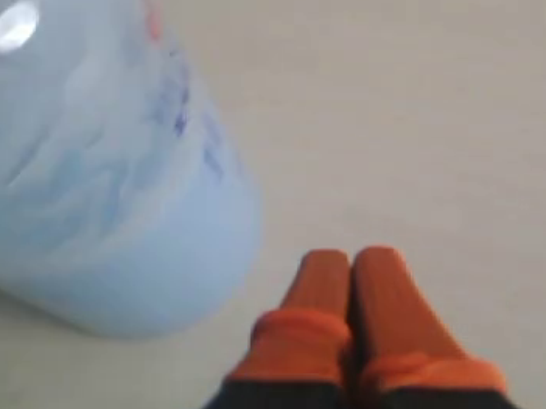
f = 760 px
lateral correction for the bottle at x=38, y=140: left
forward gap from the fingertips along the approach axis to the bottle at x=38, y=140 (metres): 0.05
